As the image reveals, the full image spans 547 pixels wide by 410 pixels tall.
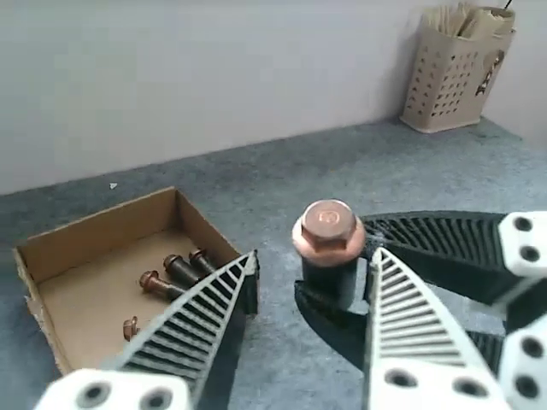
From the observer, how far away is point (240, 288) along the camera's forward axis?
0.114 meters

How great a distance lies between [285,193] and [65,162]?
270 mm

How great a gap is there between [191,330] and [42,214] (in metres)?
0.399

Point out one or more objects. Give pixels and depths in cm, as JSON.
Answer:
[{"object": "short black sleeve", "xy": [331, 281], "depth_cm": 11.9}, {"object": "copper-coloured hex-head bolt", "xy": [327, 229], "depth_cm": 11.0}]

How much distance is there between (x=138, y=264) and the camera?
0.375 meters

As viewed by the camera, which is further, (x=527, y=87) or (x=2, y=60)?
(x=527, y=87)

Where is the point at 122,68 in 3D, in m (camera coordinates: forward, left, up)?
(0.436, 0.170, 0.153)

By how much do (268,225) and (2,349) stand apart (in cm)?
26.4

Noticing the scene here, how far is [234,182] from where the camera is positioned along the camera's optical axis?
1.623 ft

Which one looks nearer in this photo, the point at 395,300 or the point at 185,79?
the point at 395,300

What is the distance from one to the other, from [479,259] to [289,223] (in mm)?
325

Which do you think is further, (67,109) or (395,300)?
(67,109)

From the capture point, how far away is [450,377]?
0.081 meters

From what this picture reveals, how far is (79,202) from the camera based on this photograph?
439 mm

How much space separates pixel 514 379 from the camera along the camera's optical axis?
0.093 m

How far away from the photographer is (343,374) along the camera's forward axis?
1.003ft

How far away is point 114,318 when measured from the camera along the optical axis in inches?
12.88

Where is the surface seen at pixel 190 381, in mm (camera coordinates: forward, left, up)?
(79, 17, -36)
